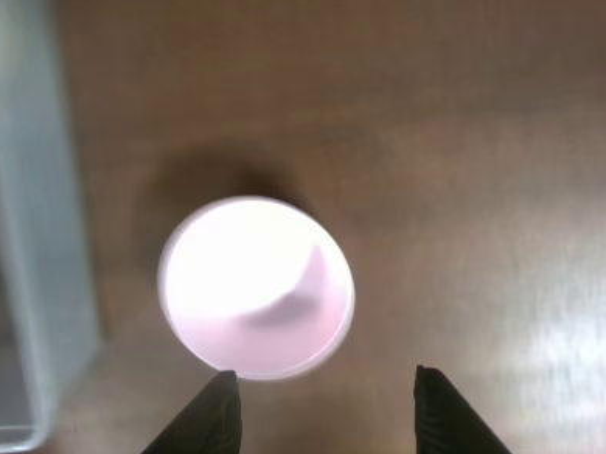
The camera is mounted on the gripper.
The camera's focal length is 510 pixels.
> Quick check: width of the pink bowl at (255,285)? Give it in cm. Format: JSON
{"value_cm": 13.4}
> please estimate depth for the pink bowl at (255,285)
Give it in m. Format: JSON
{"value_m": 0.368}
